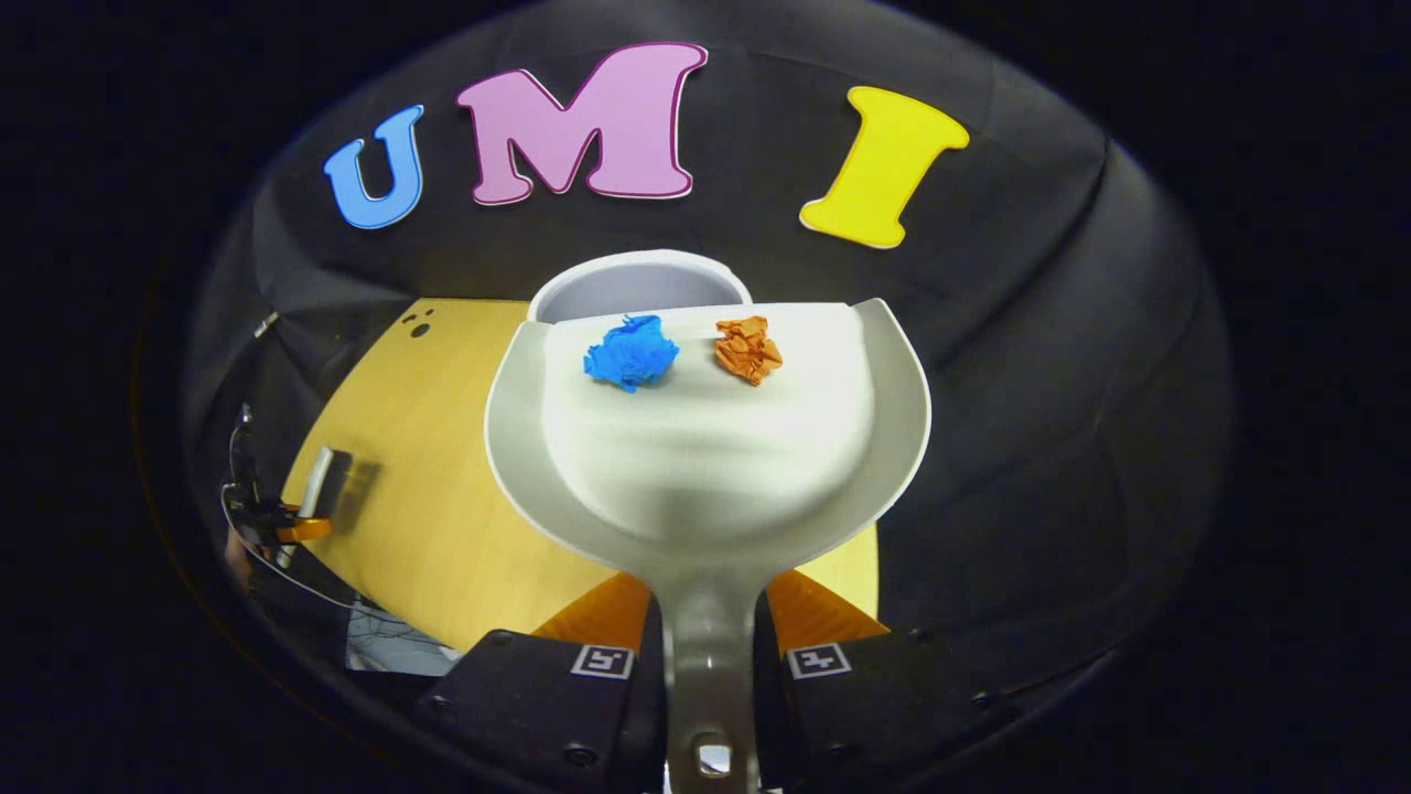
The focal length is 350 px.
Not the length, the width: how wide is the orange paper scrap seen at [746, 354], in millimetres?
Close to 28 millimetres.
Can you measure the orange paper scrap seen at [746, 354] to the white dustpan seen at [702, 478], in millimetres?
It's about 69 millimetres.
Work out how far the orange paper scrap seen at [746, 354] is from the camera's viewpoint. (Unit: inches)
Its depth is about 6.6 inches.
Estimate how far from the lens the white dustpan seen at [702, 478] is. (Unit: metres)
Depth: 0.151 metres.
